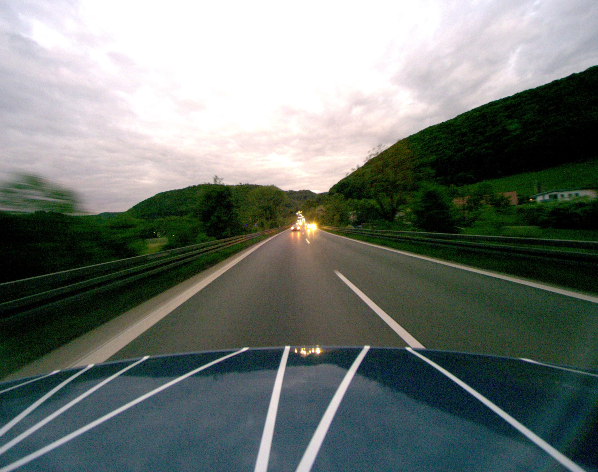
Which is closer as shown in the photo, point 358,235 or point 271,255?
point 271,255

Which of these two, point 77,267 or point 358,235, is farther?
point 358,235

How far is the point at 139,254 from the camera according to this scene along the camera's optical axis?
45.2 ft

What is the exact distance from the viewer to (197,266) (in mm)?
8365

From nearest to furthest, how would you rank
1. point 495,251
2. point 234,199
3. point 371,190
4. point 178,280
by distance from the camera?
point 178,280 → point 495,251 → point 371,190 → point 234,199

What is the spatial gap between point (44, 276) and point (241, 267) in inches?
340

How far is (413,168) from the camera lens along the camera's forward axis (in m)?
31.2

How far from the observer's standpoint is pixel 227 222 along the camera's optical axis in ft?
114

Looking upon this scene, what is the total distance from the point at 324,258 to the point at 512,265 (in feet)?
22.3

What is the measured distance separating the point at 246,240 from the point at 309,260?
10.7 metres

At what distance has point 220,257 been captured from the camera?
11.3m

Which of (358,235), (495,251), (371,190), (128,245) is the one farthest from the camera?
(371,190)

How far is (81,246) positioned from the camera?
10198 millimetres

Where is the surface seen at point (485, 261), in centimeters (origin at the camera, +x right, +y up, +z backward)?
(611, -83, -808)

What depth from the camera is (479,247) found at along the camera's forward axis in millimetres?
8738

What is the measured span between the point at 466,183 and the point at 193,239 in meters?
89.7

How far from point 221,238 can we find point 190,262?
2379 centimetres

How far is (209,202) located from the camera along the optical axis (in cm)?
3166

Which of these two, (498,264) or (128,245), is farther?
(128,245)

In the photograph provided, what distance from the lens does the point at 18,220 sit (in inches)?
332

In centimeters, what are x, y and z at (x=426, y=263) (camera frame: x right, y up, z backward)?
(503, -107, -962)

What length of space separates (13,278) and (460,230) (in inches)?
1143

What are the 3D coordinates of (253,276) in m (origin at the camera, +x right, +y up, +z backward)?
(-1.54, -1.34, -7.79)
